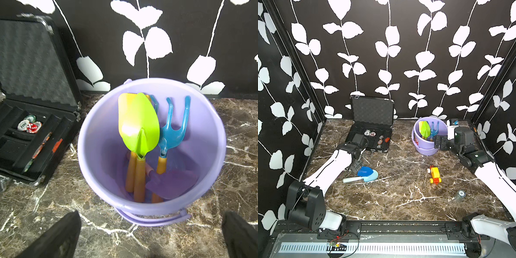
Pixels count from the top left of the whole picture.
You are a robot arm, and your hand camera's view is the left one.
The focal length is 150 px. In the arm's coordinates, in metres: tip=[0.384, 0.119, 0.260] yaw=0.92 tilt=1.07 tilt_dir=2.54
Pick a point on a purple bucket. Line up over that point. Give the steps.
Purple bucket: pixel (207, 135)
Where the gripper would land: (160, 234)
Error right in the picture ≈ 0.085 m
Error up in the picture ≈ 0.123 m
Picture right, in the arm's axes = (cos(yaw), sin(yaw)) = (cos(0.92), sin(0.92)) = (0.606, 0.796)
Picture up, in the arm's axes = (-sin(yaw), cos(yaw)) = (-0.796, 0.606)
Move = error right × picture right + error up × picture up = 0.085 × (0.606, 0.796) + 0.123 × (-0.796, 0.606) = (-0.046, 0.142) m
New position = tip + move = (0.384, 0.119) + (-0.046, 0.142) = (0.338, 0.261) m
Length of the move = √((-0.046)² + 0.142²) = 0.149 m
Lined up to begin with (within 0.02 m)? 0.149 ≥ 0.02, so no
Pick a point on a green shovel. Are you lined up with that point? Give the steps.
Green shovel: pixel (141, 122)
Where the gripper would land: (160, 234)
Error right in the picture ≈ -0.025 m
Error up in the picture ≈ 0.153 m
Picture right, in the arm's axes = (cos(yaw), sin(yaw)) = (cos(0.92), sin(0.92)) = (0.606, 0.796)
Picture up, in the arm's axes = (-sin(yaw), cos(yaw)) = (-0.796, 0.606)
Move = error right × picture right + error up × picture up = -0.025 × (0.606, 0.796) + 0.153 × (-0.796, 0.606) = (-0.137, 0.073) m
New position = tip + move = (0.384, 0.119) + (-0.137, 0.073) = (0.247, 0.192) m
Length of the move = √((-0.137)² + 0.073²) = 0.155 m
Lined up (within 0.02 m)? 0.155 ≥ 0.02, so no
